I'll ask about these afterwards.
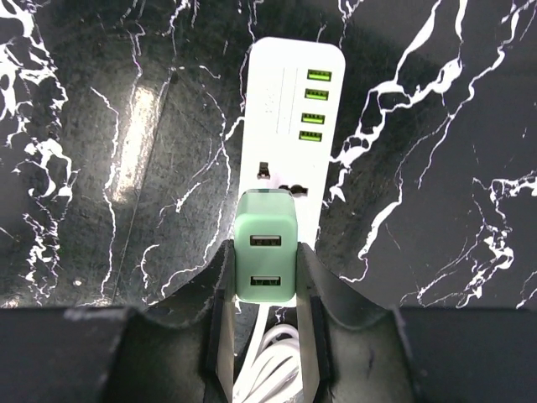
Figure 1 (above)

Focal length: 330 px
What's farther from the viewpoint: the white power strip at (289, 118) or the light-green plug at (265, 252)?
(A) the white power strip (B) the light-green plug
A

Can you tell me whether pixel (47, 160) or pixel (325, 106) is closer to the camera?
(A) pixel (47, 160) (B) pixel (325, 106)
B

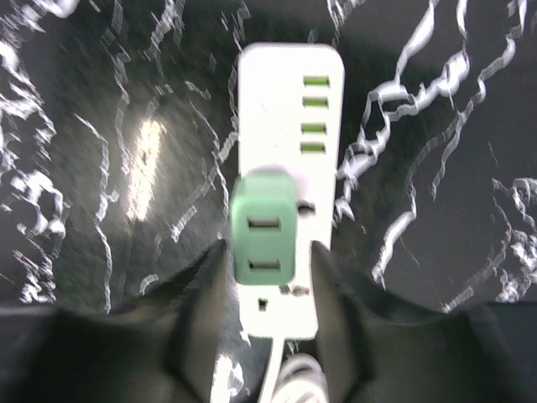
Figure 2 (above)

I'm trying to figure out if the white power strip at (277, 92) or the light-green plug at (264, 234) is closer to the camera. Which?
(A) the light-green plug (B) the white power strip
A

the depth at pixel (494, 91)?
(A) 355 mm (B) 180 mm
B

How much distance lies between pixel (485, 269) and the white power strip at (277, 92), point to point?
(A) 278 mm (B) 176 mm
B

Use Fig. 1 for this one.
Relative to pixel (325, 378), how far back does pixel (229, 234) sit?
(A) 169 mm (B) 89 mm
A

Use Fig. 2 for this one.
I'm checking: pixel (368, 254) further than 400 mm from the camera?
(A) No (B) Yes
A

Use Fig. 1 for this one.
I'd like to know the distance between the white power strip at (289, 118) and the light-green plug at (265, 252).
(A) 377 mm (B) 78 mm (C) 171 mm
B

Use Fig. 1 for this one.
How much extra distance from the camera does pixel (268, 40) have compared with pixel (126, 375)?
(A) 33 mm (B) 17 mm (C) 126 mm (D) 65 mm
C

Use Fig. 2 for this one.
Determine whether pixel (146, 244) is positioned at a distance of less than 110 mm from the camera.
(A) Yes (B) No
B

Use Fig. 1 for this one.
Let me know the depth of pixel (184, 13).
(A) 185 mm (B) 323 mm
A

